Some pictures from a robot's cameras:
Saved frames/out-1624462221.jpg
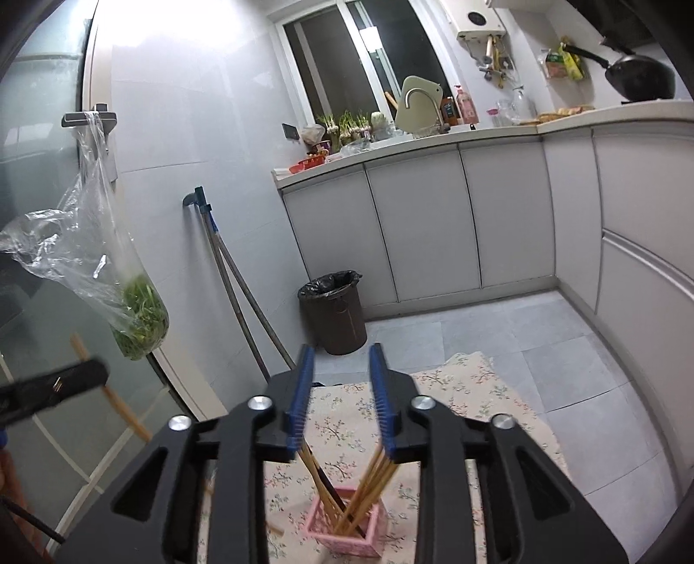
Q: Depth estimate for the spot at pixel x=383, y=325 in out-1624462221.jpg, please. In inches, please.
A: Roughly 49.8 inches
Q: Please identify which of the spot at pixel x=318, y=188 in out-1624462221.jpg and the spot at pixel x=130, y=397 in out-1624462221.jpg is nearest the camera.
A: The spot at pixel x=130, y=397 in out-1624462221.jpg
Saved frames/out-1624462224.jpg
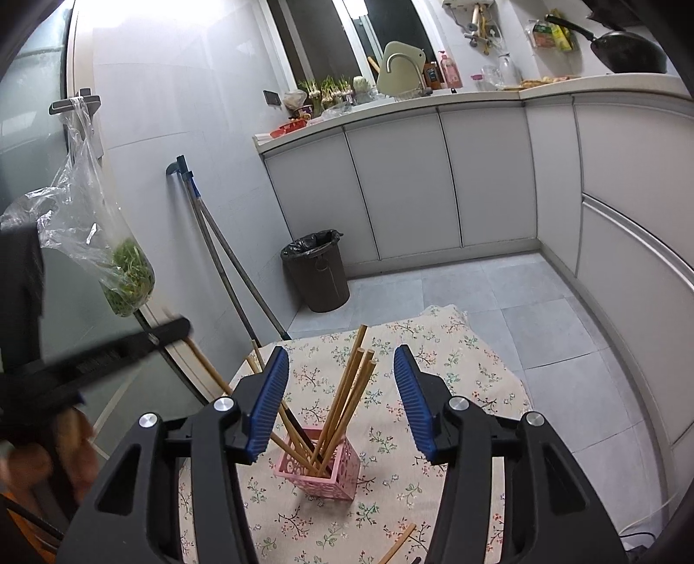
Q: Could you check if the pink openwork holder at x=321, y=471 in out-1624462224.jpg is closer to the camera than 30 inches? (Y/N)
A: Y
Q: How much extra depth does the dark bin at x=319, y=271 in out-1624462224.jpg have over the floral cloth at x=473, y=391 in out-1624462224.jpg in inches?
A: Roughly 28.9 inches
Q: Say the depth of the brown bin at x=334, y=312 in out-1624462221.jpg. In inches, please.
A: Roughly 41.8 inches
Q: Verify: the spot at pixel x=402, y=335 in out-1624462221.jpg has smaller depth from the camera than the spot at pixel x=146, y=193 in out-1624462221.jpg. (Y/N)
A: N
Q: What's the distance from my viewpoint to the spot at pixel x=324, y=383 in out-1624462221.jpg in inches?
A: Roughly 39.7 inches
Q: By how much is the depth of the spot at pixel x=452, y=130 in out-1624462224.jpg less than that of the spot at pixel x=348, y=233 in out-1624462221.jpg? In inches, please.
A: 11.1 inches
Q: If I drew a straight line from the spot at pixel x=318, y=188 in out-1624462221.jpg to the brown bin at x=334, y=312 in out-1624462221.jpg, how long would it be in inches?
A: Roughly 21.5 inches
